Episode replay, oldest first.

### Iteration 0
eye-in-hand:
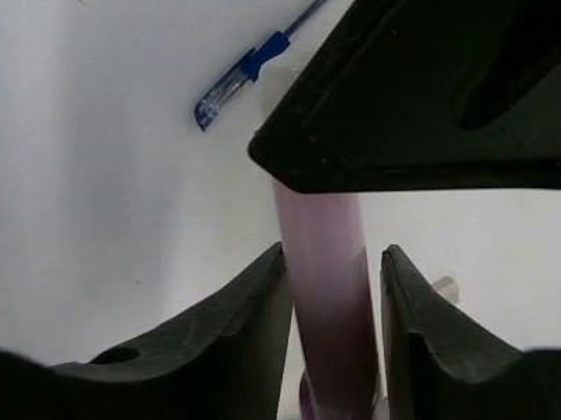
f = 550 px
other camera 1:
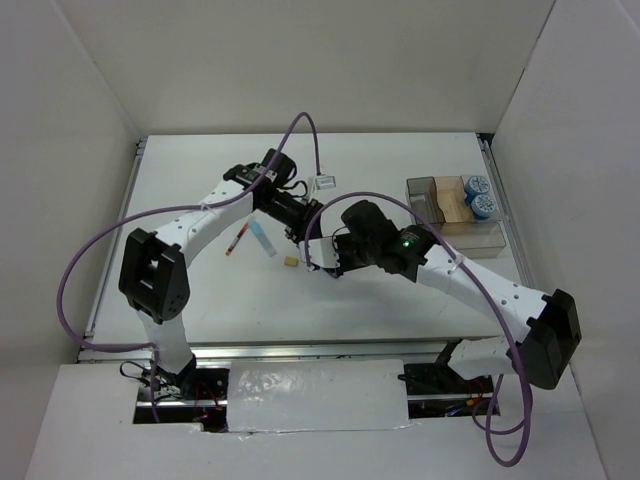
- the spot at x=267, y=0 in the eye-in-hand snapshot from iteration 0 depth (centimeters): 28

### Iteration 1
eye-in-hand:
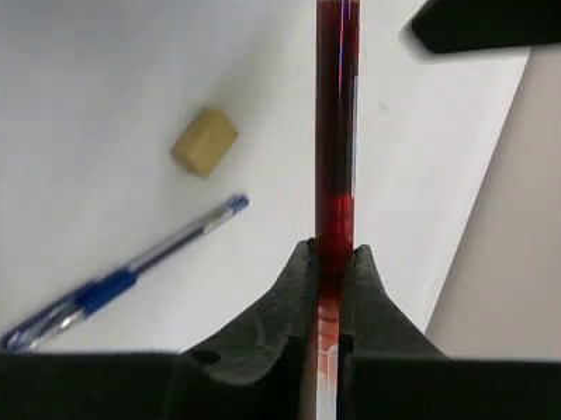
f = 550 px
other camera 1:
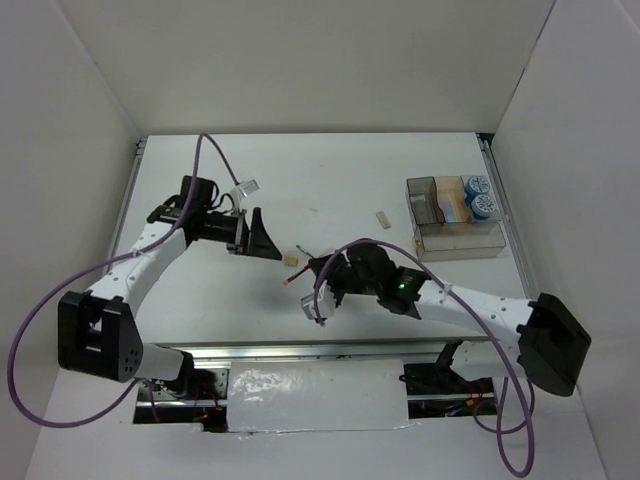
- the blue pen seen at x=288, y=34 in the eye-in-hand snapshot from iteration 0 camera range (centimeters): 29
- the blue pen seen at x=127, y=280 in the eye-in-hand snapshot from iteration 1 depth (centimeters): 29
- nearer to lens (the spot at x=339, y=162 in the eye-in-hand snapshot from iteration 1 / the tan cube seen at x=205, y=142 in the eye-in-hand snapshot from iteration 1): spot at x=339, y=162 in the eye-in-hand snapshot from iteration 1
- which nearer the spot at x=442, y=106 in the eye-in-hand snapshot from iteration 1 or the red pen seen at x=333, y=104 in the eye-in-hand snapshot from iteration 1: red pen seen at x=333, y=104 in the eye-in-hand snapshot from iteration 1
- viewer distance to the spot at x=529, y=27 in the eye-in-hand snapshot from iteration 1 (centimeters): 17
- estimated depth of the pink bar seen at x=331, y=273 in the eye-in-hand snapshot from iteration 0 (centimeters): 11
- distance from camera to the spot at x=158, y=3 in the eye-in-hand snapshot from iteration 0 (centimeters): 27
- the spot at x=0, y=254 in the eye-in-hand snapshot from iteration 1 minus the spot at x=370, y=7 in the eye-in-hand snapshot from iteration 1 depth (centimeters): -15
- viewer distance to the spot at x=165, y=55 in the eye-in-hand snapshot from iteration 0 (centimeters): 28
